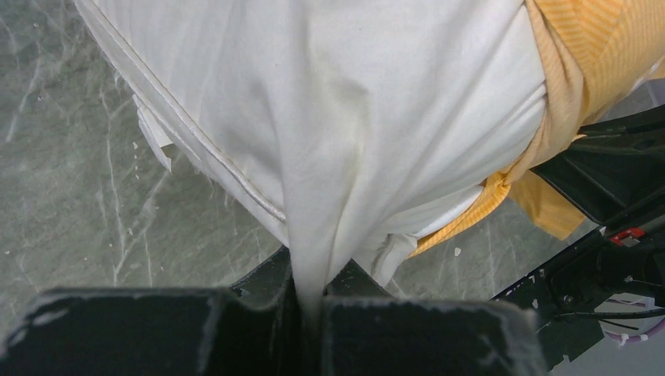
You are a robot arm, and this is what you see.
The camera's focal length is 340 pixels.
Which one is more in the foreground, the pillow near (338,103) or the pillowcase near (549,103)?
The pillow.
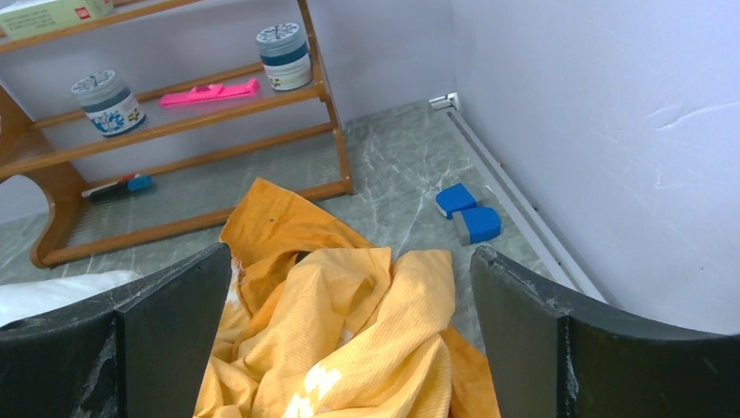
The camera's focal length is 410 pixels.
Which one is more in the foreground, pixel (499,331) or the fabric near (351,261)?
Pixel (499,331).
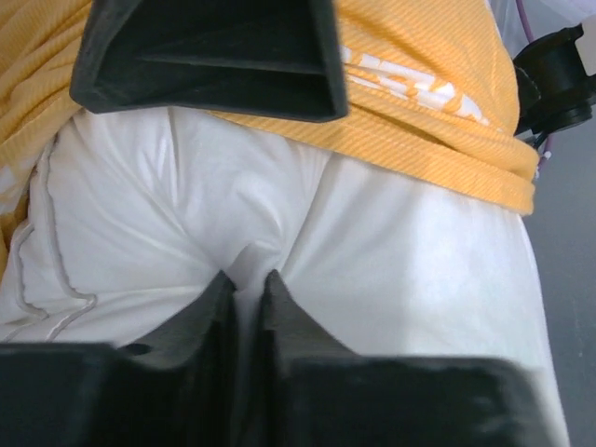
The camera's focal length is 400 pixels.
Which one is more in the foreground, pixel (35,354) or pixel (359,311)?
Pixel (35,354).
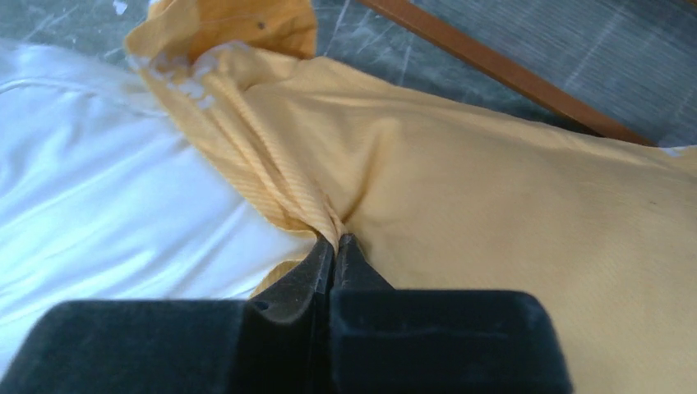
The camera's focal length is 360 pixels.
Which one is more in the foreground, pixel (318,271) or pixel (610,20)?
Pixel (318,271).
